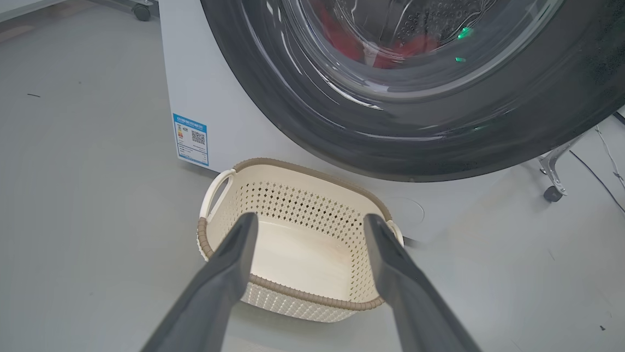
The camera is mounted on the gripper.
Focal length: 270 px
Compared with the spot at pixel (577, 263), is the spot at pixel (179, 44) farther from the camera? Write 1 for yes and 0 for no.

0

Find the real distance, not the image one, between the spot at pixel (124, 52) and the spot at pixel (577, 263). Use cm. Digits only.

156.0

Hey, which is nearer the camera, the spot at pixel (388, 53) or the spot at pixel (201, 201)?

spot at pixel (388, 53)

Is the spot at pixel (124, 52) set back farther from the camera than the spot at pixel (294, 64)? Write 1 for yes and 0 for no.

1

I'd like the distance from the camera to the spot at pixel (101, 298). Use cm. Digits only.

37.7

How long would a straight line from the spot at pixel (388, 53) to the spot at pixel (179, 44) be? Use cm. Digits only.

31.3

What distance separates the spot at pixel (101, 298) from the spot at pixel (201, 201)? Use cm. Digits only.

23.1

